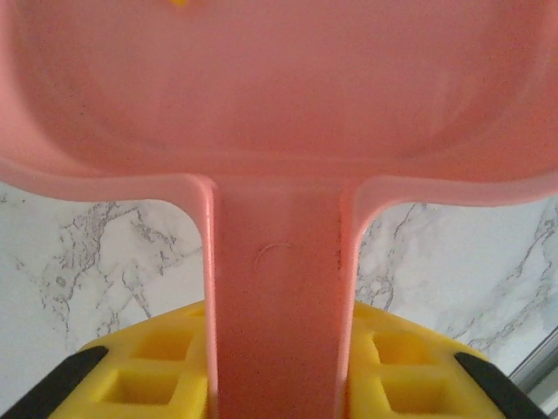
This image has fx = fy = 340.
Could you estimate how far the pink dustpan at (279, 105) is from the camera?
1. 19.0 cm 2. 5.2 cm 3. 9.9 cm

3

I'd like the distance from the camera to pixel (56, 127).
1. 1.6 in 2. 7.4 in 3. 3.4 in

3

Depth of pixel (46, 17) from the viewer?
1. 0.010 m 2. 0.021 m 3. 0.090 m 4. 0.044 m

3

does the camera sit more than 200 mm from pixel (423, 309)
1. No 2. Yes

1

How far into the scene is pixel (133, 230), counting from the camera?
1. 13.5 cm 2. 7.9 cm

1

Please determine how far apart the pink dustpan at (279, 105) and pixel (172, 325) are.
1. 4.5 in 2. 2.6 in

2

